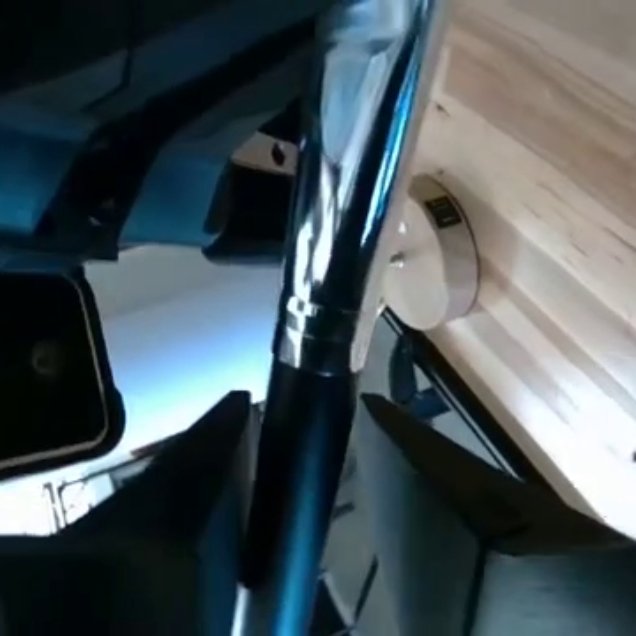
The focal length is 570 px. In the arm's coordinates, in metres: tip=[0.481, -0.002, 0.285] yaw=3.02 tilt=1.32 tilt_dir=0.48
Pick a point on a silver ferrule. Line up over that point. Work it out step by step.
Silver ferrule: at (315, 310)
Where the gripper would land: right of the image
Offset right in the image ≈ 0.002 m
Offset up in the image ≈ 0.040 m
Image right, in the arm's axes = (cos(yaw), sin(yaw)) = (cos(3.02), sin(3.02)) = (-0.993, 0.121)
Image up, in the arm's axes = (-sin(yaw), cos(yaw)) = (-0.121, -0.993)
Move = offset right · image right + offset up · image up = 0.002 · (-0.993, 0.121) + 0.040 · (-0.121, -0.993) = (-0.007, -0.039) m
Target = tip + move = (0.481, -0.002) + (-0.007, -0.039) = (0.474, -0.041) m
Distance to move = √((-0.007)² + (-0.039)²) = 0.040 m
Lined up before moving (within 0.02 m)? 0.040 ≥ 0.02, so no
